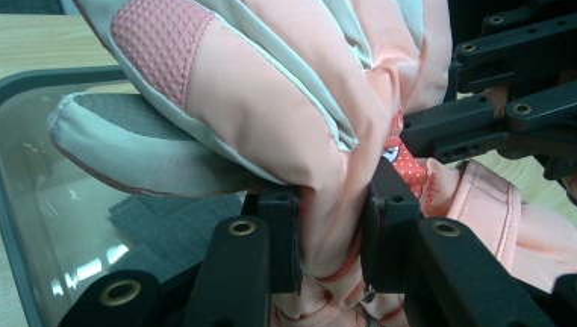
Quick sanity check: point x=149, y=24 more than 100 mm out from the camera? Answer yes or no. No.
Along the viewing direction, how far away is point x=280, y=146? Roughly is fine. Close to 77 mm.
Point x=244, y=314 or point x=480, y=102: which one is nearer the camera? Point x=244, y=314, I think.
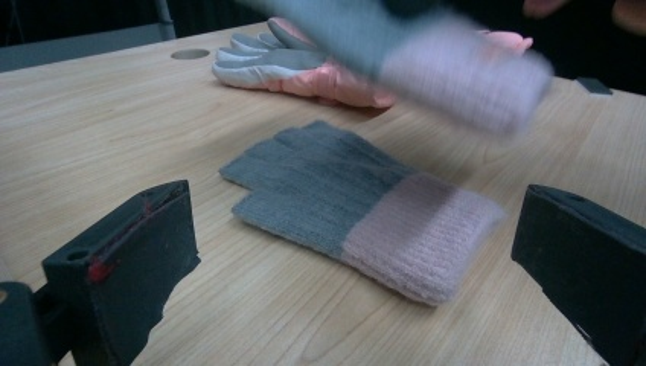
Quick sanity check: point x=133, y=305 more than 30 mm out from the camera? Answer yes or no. Yes.
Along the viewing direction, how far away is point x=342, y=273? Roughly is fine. Close to 156 mm.
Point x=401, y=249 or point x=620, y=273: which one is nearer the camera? Point x=620, y=273, I think.
